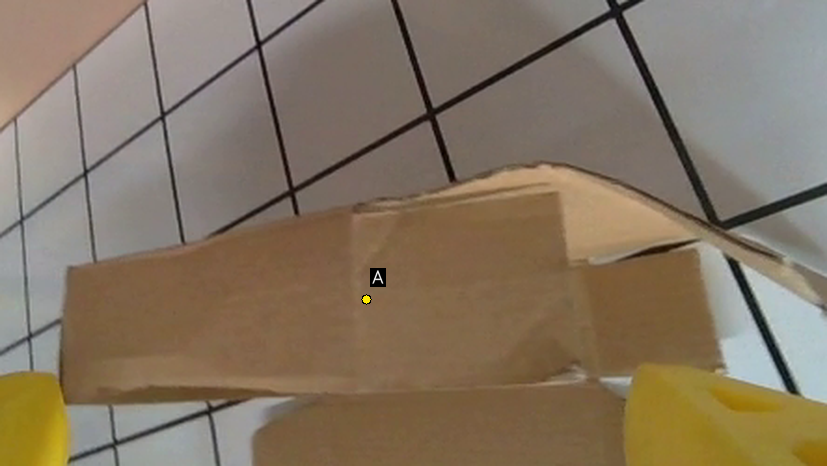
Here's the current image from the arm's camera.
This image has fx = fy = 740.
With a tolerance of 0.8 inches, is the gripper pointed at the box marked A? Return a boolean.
false

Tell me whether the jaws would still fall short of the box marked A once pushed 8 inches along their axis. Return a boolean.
false

